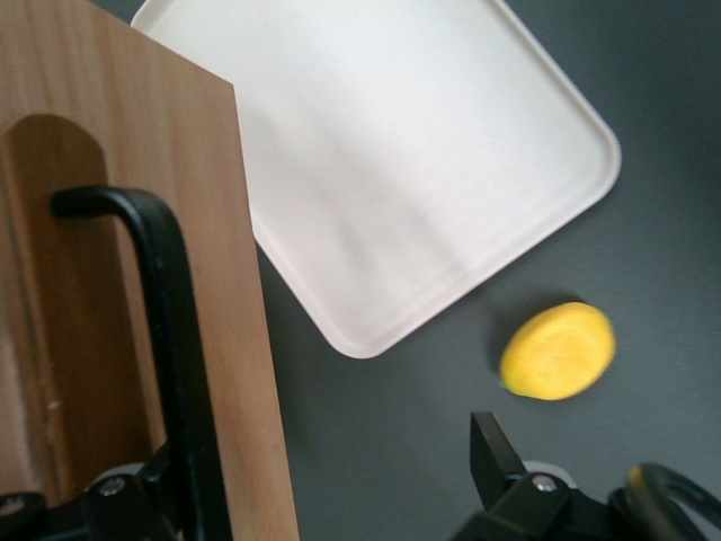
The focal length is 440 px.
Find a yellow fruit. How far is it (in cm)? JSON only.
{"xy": [559, 351], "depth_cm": 29.9}
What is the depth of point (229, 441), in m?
0.178
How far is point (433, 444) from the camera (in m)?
0.376
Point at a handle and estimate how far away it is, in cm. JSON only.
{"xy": [169, 338], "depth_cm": 10.5}
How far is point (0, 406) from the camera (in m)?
0.112
